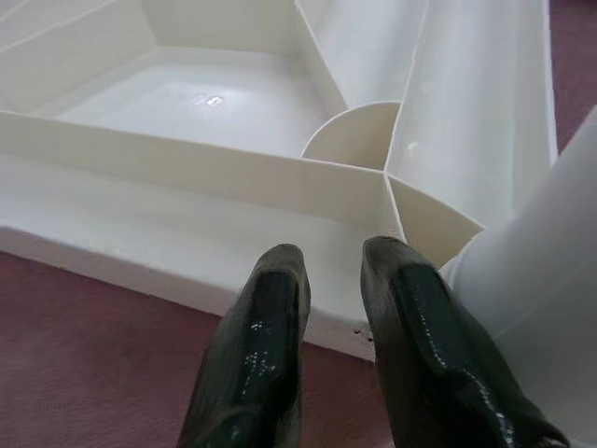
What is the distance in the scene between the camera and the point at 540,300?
6.6 centimetres

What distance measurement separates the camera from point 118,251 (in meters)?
0.137

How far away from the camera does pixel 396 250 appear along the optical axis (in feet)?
0.262

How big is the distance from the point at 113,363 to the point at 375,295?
0.112 meters

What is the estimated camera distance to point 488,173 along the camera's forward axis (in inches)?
6.76

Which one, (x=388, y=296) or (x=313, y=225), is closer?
(x=388, y=296)

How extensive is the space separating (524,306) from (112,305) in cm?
14.8

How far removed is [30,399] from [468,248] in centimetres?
15.8

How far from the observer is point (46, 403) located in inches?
5.37

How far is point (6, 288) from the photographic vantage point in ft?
0.542

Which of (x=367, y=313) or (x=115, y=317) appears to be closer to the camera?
(x=367, y=313)

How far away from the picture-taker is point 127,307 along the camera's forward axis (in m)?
0.154

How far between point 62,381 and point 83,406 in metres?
0.014

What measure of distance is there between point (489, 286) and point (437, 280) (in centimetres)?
1.5

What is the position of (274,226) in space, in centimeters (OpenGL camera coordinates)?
(-1.1, -0.1, -15.0)

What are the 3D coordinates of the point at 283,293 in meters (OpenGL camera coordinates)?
(-0.004, -0.013, -0.070)

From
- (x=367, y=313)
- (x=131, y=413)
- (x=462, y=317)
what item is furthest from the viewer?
(x=131, y=413)

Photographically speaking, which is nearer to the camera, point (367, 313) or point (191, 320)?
point (367, 313)

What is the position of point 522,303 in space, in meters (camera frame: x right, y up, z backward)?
(0.040, -0.015, -0.069)

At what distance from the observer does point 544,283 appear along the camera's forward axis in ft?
0.216

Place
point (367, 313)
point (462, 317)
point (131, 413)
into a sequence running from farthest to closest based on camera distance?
point (131, 413) > point (367, 313) > point (462, 317)

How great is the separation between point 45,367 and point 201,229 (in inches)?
3.09

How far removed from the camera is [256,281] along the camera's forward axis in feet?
0.242
